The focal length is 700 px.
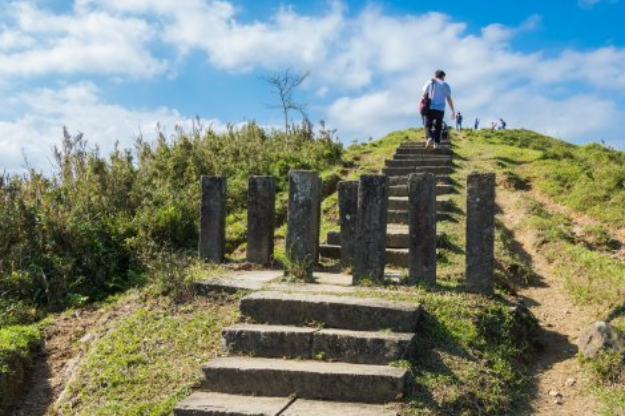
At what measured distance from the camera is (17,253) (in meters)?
8.47

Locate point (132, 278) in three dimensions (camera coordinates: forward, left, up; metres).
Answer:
(8.56, 2.20, -0.86)

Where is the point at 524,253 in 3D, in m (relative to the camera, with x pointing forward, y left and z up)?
(9.88, -2.98, -0.64)

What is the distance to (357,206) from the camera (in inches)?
304

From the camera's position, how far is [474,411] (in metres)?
5.48

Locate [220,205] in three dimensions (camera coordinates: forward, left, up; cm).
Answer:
(848, 112, 3)

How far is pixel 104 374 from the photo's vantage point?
20.1 ft

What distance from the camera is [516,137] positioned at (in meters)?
22.8

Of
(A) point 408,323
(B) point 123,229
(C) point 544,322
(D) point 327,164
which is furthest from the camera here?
(D) point 327,164

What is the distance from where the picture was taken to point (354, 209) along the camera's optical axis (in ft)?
25.7

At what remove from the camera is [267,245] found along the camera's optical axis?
8.46 m

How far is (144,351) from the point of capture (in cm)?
639

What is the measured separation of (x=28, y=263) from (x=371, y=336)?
474 cm

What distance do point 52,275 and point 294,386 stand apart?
417cm

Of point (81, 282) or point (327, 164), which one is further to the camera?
point (327, 164)

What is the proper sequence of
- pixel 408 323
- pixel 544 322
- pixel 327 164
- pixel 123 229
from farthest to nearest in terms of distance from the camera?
pixel 327 164
pixel 123 229
pixel 544 322
pixel 408 323

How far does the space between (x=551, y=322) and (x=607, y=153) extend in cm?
964

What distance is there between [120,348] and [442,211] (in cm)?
600

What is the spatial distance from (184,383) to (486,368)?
257 centimetres

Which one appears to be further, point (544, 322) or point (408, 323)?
point (544, 322)

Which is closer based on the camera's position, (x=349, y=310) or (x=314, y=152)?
(x=349, y=310)

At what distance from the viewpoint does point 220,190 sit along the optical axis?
8.43 m

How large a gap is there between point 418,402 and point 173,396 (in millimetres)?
1979
